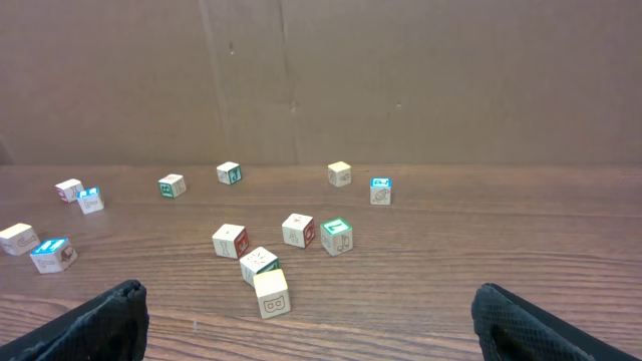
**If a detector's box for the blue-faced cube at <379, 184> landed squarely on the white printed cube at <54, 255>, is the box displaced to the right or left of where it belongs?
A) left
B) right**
A

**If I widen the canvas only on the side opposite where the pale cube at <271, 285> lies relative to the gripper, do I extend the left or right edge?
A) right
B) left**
A

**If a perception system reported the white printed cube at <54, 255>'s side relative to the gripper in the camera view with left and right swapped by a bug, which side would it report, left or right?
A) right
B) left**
A

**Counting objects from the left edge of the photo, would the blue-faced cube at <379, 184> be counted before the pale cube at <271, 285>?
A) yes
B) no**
B

